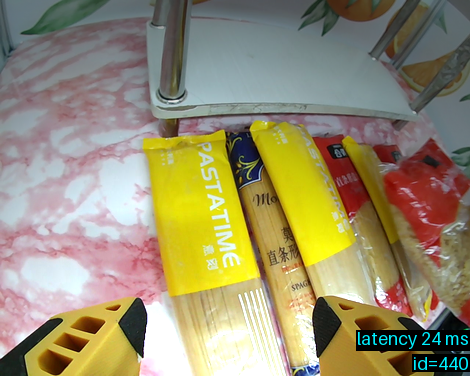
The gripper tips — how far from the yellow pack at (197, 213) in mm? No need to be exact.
134
